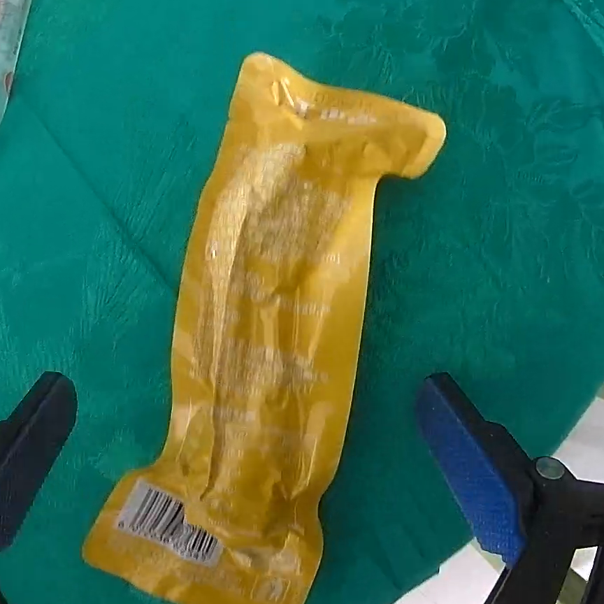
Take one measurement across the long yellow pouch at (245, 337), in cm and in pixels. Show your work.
True size ≈ 5.4 cm
Edges: (174, 314), (356, 374)
Apparent size = sqrt((356 - 174)^2 + (374 - 314)^2) = 192 px
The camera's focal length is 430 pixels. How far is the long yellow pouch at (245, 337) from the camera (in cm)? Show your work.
Distance = focal length * true size / apparent size = 430 * 5.4 / 192 = 12.1 cm
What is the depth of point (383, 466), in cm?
11.5
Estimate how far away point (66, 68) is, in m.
0.171
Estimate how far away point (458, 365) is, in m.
0.116
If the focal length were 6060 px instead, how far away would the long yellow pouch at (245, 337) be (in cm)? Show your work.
Distance = focal length * true size / apparent size = 6060 * 5.4 / 192 = 170.4 cm
